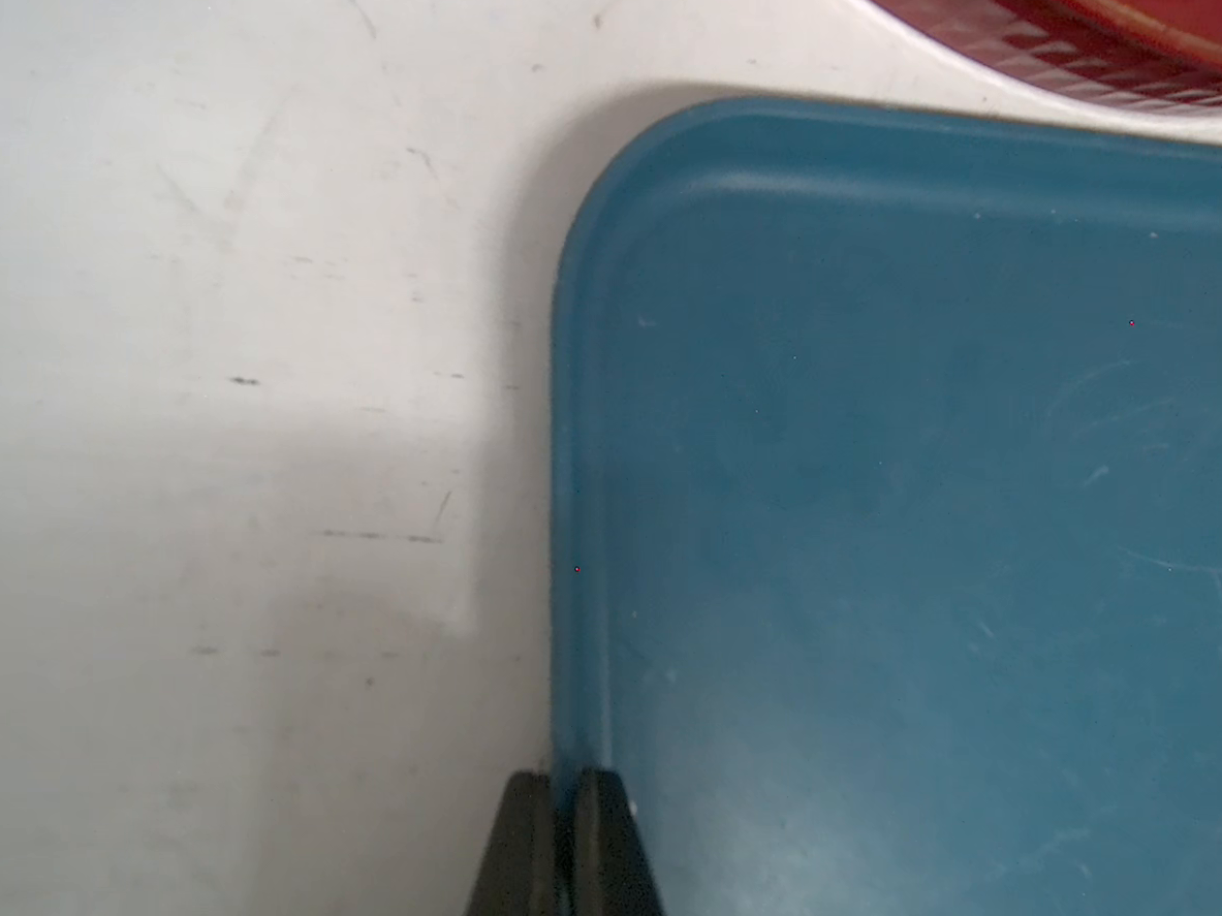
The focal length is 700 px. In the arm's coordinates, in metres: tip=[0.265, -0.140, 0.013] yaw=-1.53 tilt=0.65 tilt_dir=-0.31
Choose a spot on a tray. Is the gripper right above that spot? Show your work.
Tray: at (1067, 452)
Going straight down, the gripper lands at: (575, 796)
Error right in the image ≈ 0.085 m
Error up in the image ≈ 0.045 m
Image right, in the arm's axes = (cos(yaw), sin(yaw)) = (cos(-1.53), sin(-1.53)) = (0.041, -0.999)
Image up, in the arm's axes = (-sin(yaw), cos(yaw)) = (0.999, 0.041)
Move = error right × image right + error up × image up = 0.085 × (0.041, -0.999) + 0.045 × (0.999, 0.041) = (0.048, -0.083) m
New position = tip + move = (0.265, -0.140) + (0.048, -0.083) = (0.313, -0.223) m
Distance to move = √(0.048² + (-0.083)²) = 0.096 m
Lined up (within 0.02 m)? 0.096 ≥ 0.02, so no
